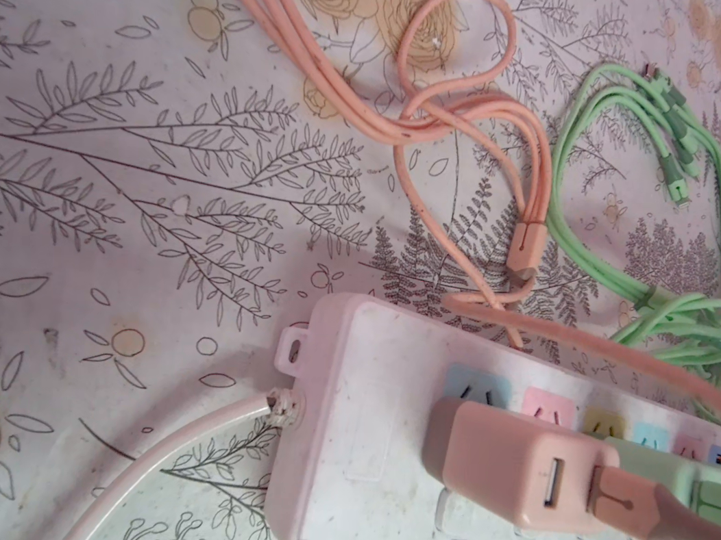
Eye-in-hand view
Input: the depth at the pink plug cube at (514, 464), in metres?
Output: ~0.119 metres.
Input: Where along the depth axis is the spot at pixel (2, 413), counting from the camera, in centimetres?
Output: ~12.5 centimetres.
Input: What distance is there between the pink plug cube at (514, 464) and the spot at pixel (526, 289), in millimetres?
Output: ~100 millimetres.
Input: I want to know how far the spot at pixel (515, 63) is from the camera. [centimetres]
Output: ~22.9 centimetres.
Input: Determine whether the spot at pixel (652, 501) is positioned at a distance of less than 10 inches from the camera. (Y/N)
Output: Y.
